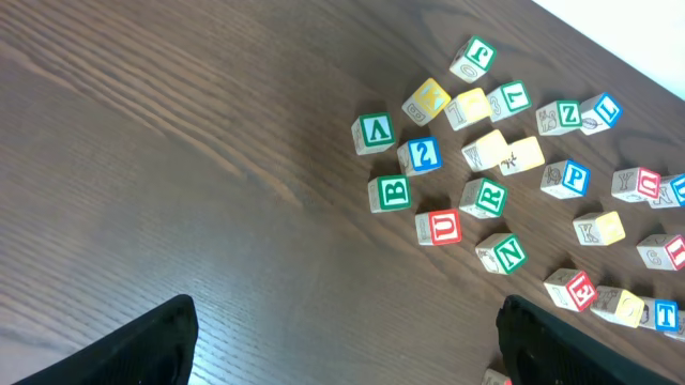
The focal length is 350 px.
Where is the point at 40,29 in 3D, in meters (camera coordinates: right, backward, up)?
(-0.263, -0.296, 0.141)

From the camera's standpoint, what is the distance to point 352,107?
0.35 m

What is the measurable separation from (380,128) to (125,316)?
0.27 meters

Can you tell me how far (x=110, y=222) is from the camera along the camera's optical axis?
0.945ft

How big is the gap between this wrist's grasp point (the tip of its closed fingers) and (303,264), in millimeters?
227

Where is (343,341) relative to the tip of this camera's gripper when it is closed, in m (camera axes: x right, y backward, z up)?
(-0.001, -0.221, -0.102)

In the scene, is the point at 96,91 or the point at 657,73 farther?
the point at 657,73

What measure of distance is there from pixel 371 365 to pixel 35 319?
0.908ft

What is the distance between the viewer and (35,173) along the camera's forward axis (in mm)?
281

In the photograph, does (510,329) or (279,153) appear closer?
(510,329)

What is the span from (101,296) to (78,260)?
35 millimetres

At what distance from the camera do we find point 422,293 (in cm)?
33.7

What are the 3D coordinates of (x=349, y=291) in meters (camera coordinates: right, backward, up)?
(0.004, -0.323, -0.091)

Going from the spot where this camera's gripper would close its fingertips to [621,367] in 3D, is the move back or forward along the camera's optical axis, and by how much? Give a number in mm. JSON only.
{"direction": "back", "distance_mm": 35}

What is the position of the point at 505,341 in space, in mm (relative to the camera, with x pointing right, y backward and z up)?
(42, -89, -39)

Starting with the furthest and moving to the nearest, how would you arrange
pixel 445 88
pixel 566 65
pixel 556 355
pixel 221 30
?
pixel 566 65, pixel 445 88, pixel 221 30, pixel 556 355

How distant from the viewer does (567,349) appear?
6.5 centimetres

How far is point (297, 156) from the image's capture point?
0.33 metres

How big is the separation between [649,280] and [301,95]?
1.456ft

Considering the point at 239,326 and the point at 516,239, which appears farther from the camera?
the point at 516,239

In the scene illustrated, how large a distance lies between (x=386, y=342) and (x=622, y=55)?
1.479 ft

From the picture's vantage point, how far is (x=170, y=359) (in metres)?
0.09

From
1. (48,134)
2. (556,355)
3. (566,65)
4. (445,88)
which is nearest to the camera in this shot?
(556,355)

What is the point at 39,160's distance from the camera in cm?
28.3

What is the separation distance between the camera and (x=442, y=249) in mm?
348

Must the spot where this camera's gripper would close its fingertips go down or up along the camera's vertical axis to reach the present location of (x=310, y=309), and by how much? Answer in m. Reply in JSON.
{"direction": "down", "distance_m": 0.072}

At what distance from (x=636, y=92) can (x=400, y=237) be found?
14.38 inches
